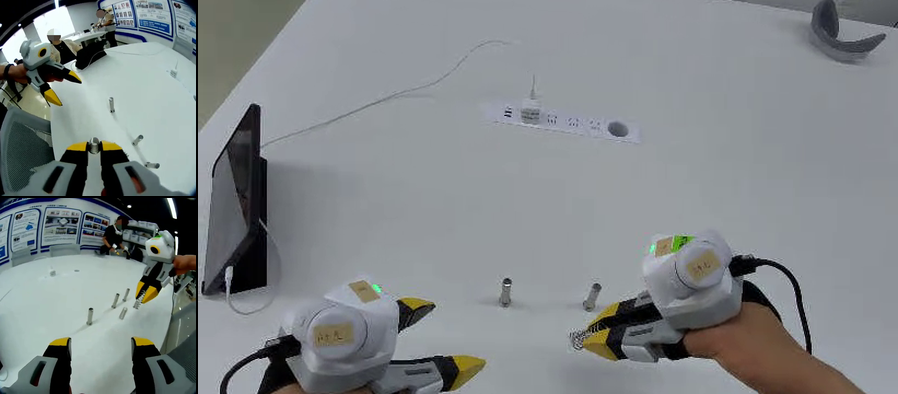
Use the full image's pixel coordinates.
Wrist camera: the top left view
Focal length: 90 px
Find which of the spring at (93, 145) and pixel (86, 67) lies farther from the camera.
pixel (86, 67)
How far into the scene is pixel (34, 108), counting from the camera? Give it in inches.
61.4
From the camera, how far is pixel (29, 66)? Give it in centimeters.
15.2
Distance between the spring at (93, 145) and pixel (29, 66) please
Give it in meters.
0.224
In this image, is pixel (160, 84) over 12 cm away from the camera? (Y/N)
Y
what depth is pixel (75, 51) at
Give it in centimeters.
98.1
